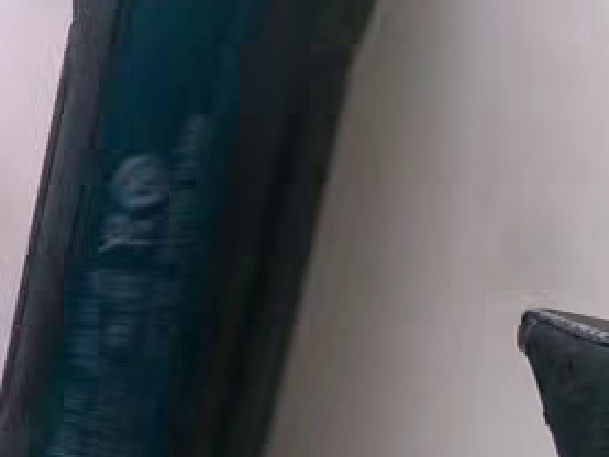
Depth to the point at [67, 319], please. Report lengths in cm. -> Roughly 9.7cm from the viewpoint.
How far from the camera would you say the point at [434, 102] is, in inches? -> Looks like 4.7in.
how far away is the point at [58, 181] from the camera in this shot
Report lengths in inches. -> The depth is 4.0in.
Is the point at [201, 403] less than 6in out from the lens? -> yes
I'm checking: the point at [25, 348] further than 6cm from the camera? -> yes
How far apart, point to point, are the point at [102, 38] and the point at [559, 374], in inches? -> Roughly 2.5in.
